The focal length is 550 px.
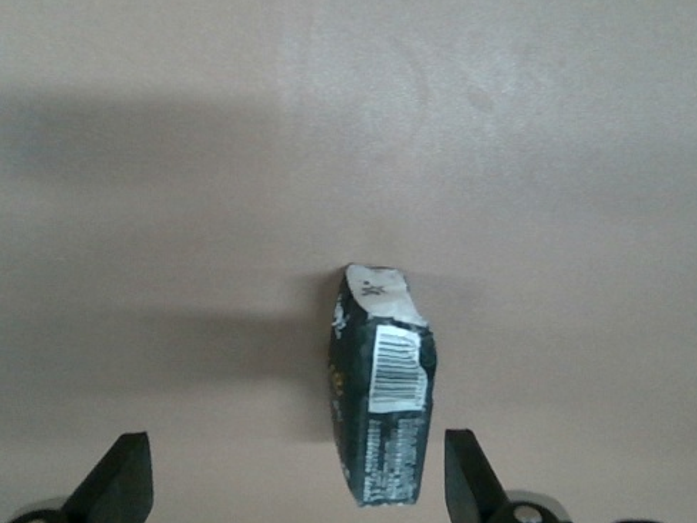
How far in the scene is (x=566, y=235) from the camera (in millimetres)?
230

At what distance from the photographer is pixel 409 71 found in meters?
0.205

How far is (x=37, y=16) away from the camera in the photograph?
0.606ft

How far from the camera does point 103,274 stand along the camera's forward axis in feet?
0.690

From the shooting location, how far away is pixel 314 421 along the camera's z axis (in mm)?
237

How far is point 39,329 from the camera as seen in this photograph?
0.697 feet

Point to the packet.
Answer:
[381,399]

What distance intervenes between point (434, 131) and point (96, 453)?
7.51 inches

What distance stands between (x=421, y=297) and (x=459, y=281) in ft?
0.056

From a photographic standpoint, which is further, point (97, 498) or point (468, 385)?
point (468, 385)

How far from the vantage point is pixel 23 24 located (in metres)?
0.185

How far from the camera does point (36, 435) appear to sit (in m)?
0.223

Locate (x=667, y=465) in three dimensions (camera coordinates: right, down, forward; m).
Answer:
(0.151, 0.097, 0.266)

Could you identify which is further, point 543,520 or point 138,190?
point 138,190

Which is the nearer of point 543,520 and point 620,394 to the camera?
point 543,520

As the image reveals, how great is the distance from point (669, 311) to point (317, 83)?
181 millimetres

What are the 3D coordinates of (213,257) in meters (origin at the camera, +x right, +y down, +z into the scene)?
(-0.053, -0.002, 0.214)

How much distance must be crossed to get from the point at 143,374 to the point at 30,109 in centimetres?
10.9
